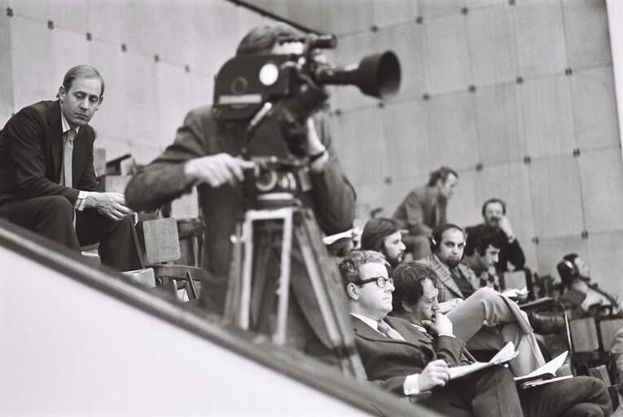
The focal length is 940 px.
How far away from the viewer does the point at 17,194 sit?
333 cm

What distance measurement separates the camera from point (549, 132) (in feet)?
27.6

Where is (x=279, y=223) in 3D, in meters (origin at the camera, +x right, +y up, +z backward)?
(-0.07, -0.03, -2.13)

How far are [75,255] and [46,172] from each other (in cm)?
126

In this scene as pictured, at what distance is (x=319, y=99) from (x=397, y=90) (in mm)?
209

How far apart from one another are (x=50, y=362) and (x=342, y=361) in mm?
699

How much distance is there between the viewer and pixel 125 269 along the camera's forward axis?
3617 millimetres

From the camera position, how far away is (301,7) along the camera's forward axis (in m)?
9.27

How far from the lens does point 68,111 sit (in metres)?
3.40

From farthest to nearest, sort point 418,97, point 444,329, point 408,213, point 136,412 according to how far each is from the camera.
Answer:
point 418,97, point 408,213, point 444,329, point 136,412

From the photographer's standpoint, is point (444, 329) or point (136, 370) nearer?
point (136, 370)

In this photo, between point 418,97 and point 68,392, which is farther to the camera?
point 418,97

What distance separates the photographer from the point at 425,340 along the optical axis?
3.52m

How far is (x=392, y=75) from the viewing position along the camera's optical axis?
2.21 m

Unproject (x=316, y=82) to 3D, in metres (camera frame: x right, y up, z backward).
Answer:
(0.01, 0.29, -2.17)

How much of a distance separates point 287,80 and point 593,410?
87.7 inches

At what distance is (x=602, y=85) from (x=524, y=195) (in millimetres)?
1180

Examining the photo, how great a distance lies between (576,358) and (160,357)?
3.60 m

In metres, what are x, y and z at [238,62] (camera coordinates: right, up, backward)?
(-0.17, 0.34, -2.21)

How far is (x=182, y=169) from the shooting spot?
7.04 ft

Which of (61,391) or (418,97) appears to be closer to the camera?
(61,391)

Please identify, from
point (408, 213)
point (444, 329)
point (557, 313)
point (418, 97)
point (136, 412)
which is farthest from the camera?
point (418, 97)

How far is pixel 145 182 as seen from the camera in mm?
2199
